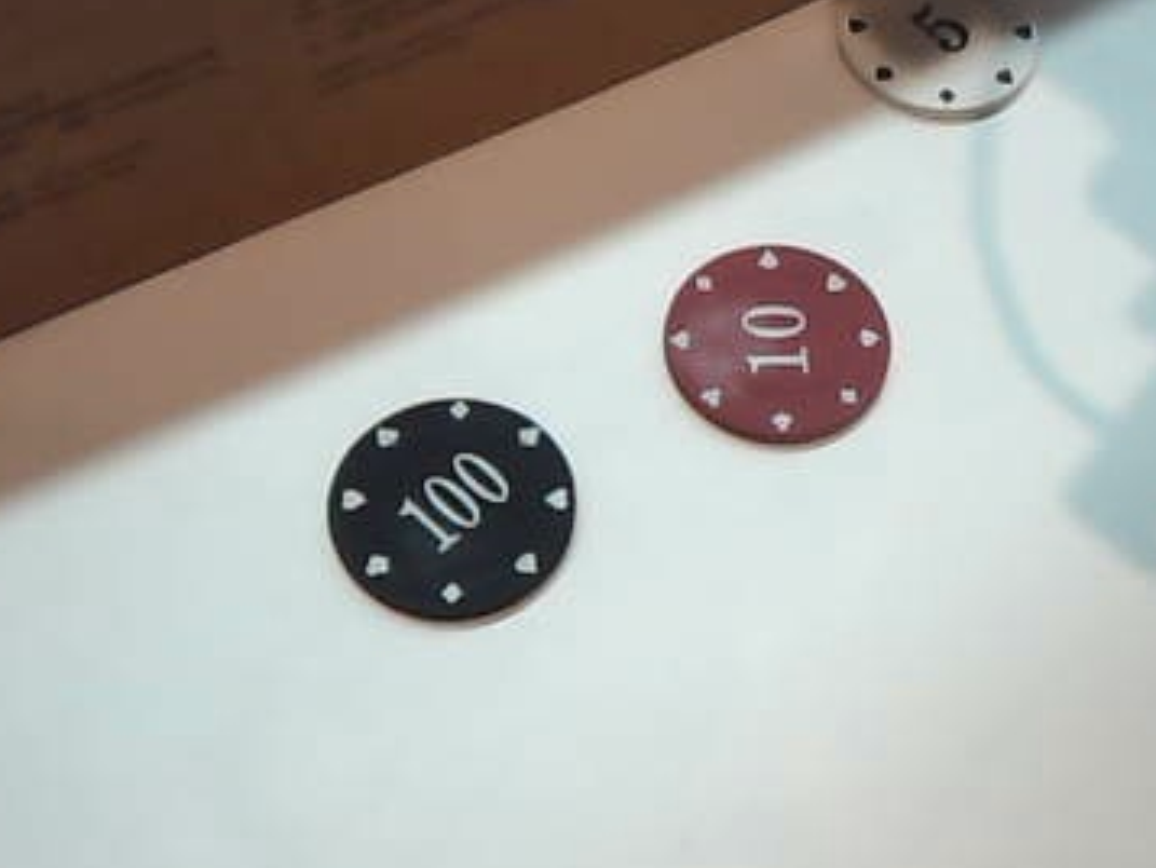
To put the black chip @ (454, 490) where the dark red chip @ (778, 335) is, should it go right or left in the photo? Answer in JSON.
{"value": "right"}
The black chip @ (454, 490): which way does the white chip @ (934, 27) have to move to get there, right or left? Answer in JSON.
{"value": "left"}
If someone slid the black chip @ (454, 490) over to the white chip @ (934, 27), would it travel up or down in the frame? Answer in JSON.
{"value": "up"}
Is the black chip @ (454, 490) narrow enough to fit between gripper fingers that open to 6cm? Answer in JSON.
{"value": true}
